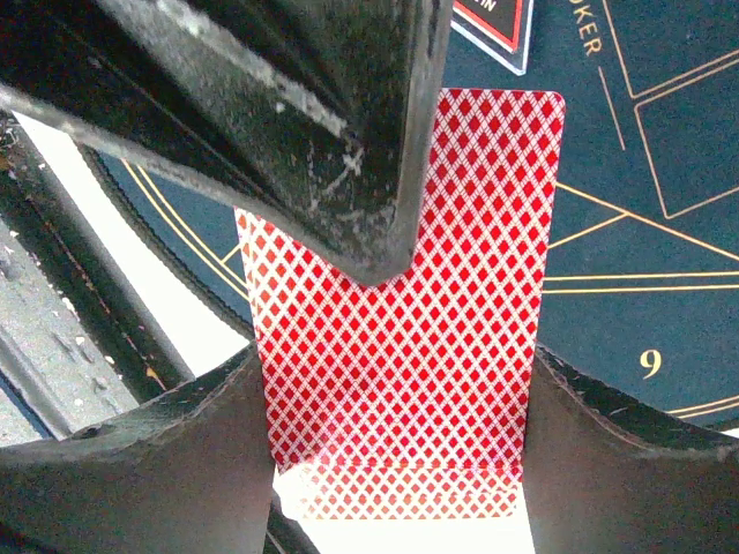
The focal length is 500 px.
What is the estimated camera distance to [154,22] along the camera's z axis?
0.064m

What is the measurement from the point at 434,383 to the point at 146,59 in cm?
7.2

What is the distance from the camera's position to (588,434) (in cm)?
7.1

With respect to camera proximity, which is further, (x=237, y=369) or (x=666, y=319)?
(x=666, y=319)

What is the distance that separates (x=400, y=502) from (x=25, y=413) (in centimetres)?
25.9

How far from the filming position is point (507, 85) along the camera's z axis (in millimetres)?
228

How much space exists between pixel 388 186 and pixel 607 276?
212 millimetres

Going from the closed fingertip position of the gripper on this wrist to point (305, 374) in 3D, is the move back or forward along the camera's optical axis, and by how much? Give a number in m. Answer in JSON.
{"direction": "back", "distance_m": 0.033}

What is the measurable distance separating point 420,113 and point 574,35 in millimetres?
195

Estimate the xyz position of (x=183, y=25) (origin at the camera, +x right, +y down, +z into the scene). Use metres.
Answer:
(-0.023, -0.032, 0.064)

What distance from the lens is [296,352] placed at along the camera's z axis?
115mm

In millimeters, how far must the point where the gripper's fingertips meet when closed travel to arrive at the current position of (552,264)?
136

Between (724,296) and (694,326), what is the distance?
0.86 inches

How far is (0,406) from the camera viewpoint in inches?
11.33

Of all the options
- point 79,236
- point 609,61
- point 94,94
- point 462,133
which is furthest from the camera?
point 79,236

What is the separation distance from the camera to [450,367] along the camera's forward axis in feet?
0.373

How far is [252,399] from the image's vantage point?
0.107 metres

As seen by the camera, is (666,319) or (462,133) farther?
(666,319)

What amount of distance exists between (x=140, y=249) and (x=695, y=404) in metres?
0.316

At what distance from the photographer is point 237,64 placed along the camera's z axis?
0.066 meters

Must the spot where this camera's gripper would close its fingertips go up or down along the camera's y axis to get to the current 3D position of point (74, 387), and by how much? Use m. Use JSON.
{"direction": "down", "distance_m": 0.044}

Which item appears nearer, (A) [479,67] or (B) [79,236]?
(A) [479,67]

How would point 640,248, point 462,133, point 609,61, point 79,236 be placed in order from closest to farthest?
point 462,133 → point 609,61 → point 640,248 → point 79,236

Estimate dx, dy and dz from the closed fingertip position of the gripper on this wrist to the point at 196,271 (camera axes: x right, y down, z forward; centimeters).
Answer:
(-9.7, -2.1, 11.3)

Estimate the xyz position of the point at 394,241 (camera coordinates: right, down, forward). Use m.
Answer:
(0.005, -0.006, 0.088)

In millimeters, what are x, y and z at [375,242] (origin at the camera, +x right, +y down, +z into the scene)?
(1, -6, 88)

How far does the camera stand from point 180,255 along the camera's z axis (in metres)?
0.259
